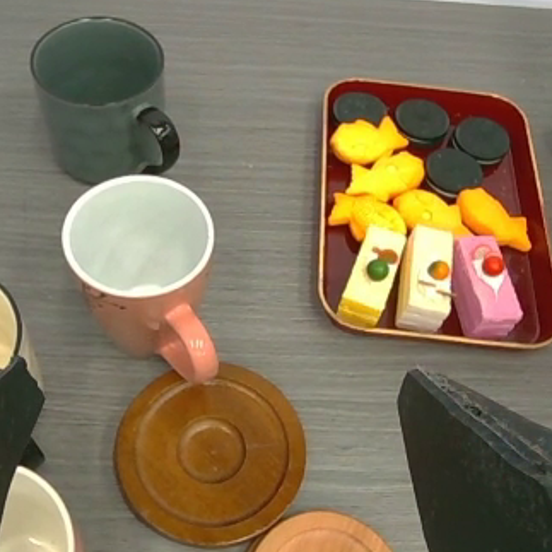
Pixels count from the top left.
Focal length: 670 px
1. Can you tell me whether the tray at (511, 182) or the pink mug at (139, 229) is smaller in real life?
The pink mug
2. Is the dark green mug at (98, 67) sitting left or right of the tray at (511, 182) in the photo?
Left
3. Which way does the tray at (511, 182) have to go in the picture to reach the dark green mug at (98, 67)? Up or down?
Up
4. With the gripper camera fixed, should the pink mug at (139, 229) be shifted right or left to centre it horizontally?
Right
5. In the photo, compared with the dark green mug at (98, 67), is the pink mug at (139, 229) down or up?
Down
